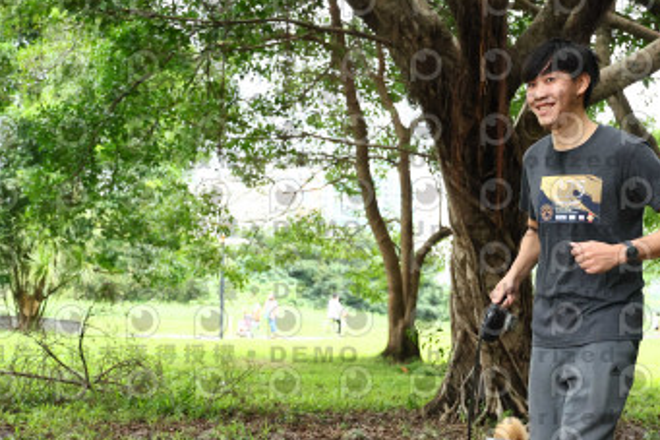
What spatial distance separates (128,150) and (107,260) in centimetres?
901

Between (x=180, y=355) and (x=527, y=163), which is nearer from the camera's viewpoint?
(x=527, y=163)

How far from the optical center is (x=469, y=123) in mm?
9890

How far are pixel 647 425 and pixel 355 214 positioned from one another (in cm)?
1267

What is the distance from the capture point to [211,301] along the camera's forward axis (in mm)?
43100

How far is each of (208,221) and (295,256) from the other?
2.46 metres

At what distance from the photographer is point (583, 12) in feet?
31.9

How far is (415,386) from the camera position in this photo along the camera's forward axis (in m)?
16.2

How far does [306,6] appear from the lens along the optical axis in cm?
1530

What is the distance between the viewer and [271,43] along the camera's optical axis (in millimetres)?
13184

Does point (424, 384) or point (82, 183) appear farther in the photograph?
point (424, 384)

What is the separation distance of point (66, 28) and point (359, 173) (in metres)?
7.99

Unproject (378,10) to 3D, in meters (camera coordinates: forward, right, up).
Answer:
(9.60, 0.44, 1.84)

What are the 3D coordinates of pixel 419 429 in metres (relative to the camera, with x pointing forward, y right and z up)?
(10.86, 0.91, -2.14)

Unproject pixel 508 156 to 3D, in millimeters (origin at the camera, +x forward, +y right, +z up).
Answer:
(10038, 1676, 604)

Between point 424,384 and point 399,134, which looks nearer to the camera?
point 424,384

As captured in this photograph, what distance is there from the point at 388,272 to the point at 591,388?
17.6 metres

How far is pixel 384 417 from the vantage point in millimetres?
11930

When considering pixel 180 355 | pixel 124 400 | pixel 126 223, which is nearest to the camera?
pixel 124 400

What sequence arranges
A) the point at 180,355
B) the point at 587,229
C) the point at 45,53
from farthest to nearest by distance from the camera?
the point at 45,53 → the point at 180,355 → the point at 587,229

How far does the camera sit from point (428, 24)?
32.0ft

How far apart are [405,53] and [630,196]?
5.74 m

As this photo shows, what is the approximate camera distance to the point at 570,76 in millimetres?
4448
